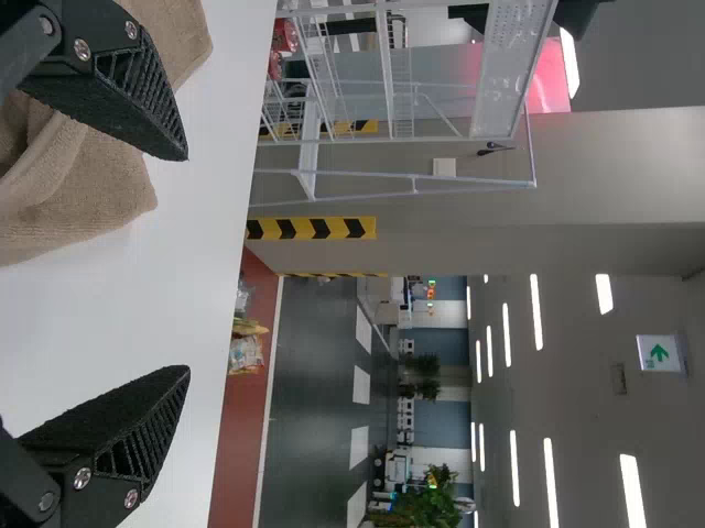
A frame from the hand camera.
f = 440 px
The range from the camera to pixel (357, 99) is 252.4 centimeters.
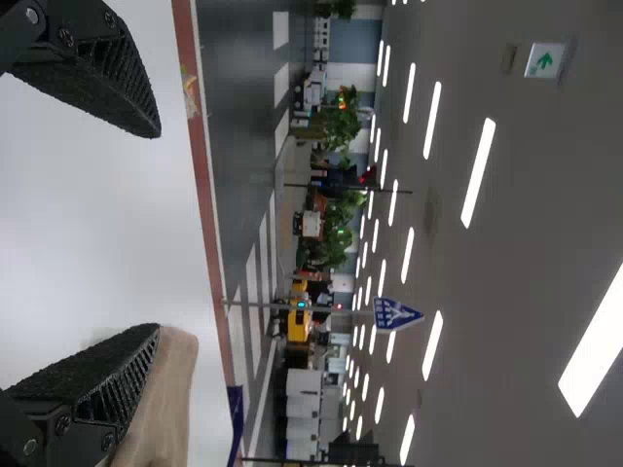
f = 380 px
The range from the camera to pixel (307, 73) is 1189.2 centimeters.
